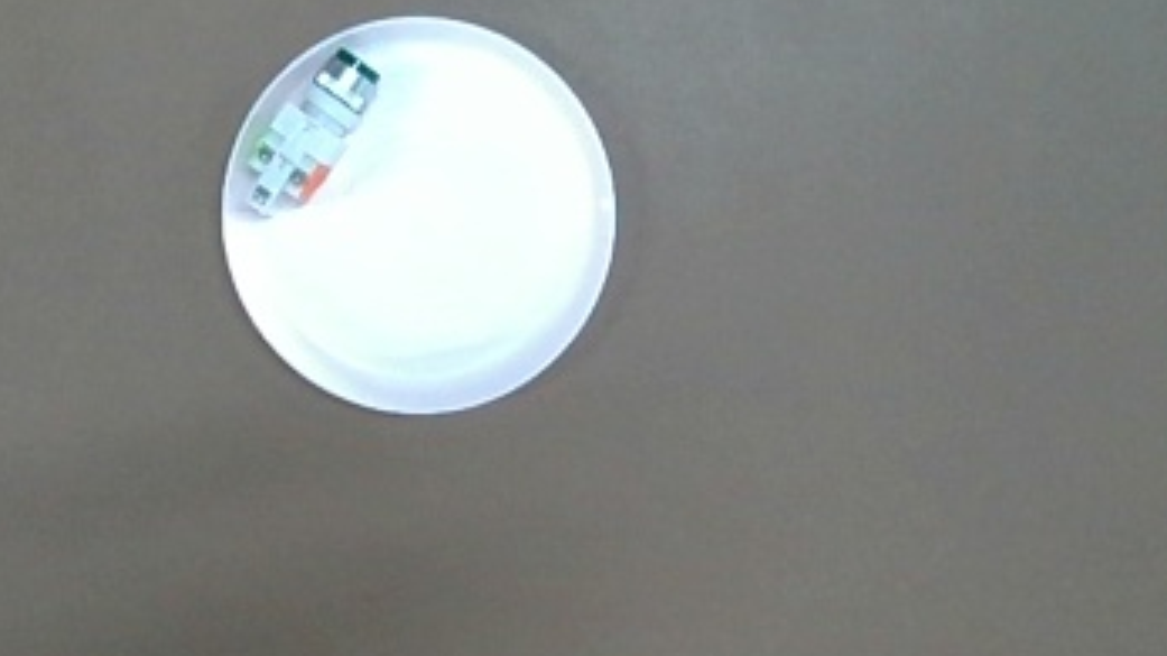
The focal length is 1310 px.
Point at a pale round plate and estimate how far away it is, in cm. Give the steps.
Position in the image: (445, 260)
Edges: (418, 18), (418, 412)
Apparent span = 412 - 18 = 394 px
Physical span ≈ 18.4 cm
Depth = focal length * physical span / apparent span = 1310 * 18.4 / 394 = 61.2 cm
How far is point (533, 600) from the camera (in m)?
0.65
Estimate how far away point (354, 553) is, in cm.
65.1
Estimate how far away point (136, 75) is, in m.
0.62
